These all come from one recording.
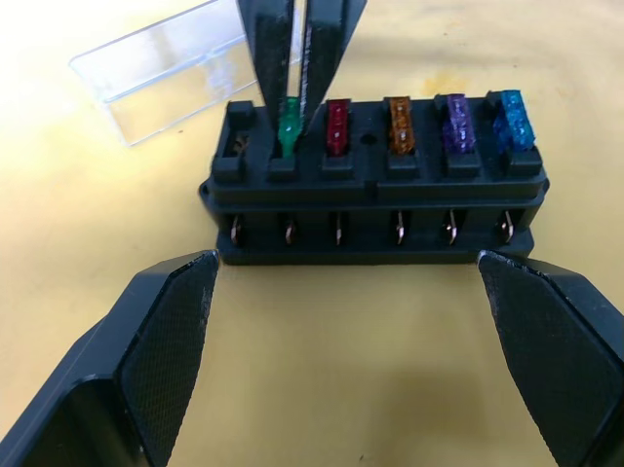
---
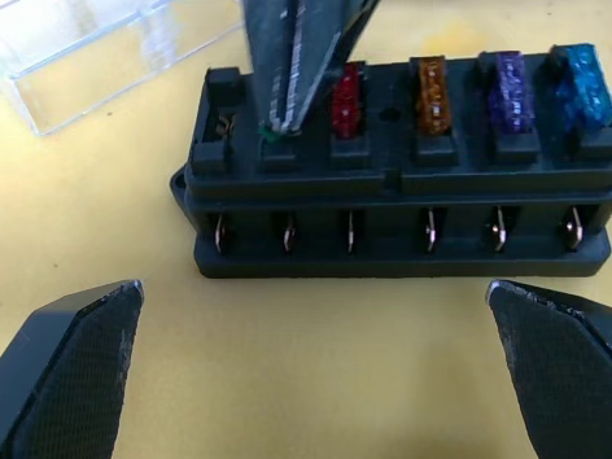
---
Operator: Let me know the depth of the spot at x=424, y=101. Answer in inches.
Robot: 4.4 inches
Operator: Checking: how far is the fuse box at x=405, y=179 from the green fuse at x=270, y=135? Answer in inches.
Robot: 1.1 inches
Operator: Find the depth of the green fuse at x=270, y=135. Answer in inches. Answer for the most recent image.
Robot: 4.2 inches
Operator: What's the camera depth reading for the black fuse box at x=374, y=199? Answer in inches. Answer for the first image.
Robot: 4.4 inches
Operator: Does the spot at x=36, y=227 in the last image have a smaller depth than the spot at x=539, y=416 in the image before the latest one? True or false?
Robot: false
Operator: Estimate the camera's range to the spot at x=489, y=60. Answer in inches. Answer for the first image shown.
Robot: 7.1 inches
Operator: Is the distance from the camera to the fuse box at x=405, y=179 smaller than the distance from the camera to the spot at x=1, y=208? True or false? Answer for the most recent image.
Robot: true
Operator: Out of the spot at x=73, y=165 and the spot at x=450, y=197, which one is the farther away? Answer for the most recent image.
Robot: the spot at x=73, y=165
